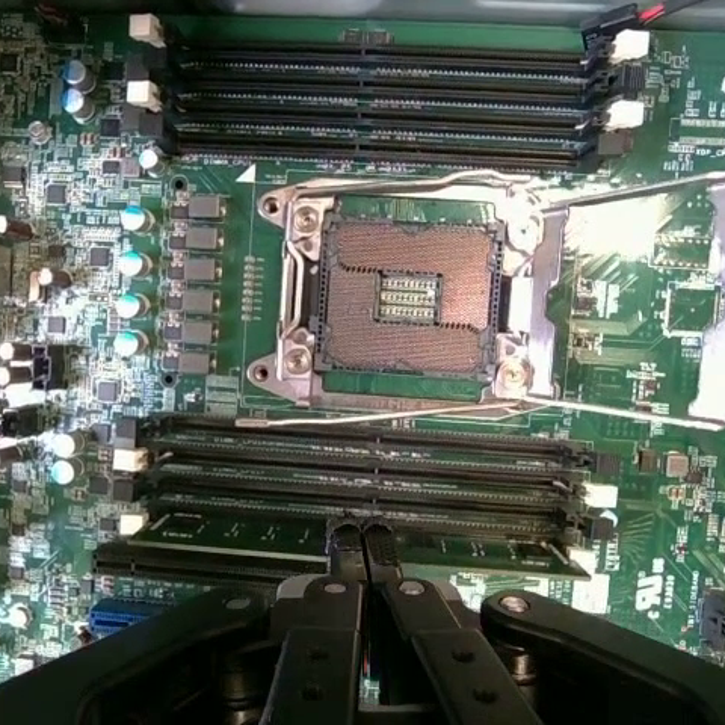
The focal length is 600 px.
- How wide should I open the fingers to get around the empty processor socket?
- 2.2 in.
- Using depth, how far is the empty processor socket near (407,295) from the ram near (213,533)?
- 3.9 in.
